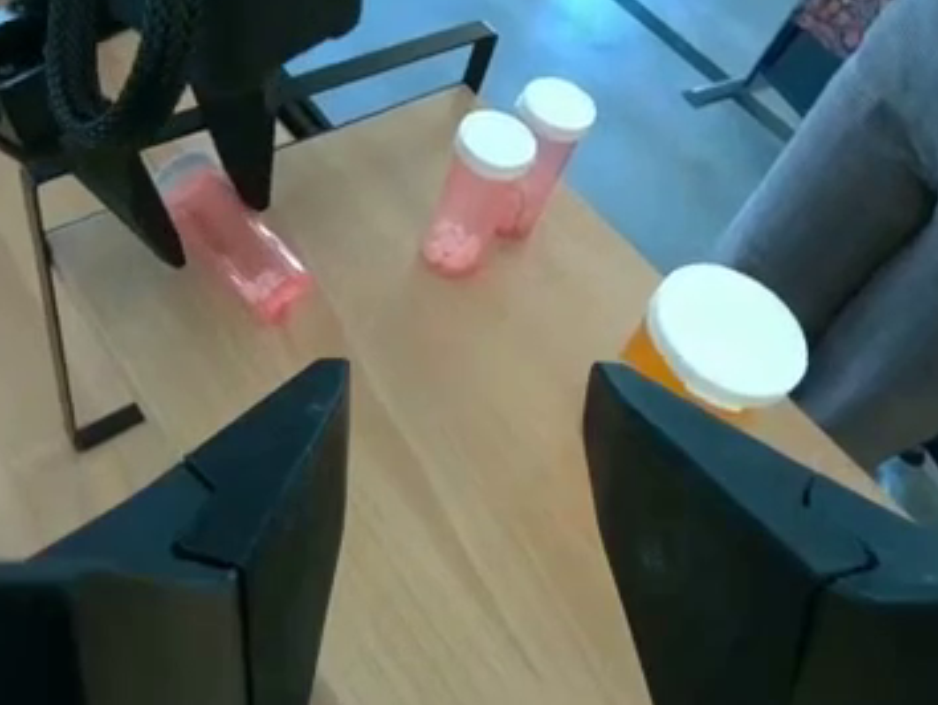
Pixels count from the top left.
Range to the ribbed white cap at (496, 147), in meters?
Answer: Roughly 0.29 m from the viewpoint.
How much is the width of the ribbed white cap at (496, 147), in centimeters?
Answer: My estimate is 3 cm.
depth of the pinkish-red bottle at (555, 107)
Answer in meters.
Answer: Roughly 0.31 m.
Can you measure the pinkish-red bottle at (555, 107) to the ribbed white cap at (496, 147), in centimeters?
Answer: It comes to 3 cm.
